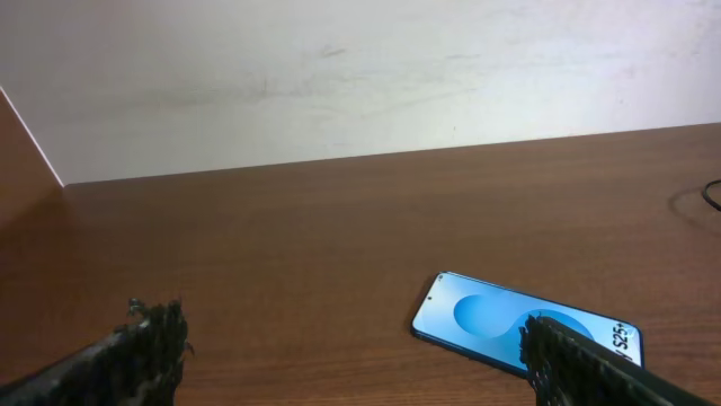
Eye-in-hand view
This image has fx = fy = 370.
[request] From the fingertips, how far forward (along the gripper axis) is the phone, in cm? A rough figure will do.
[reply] 16 cm.
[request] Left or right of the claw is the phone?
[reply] Right.
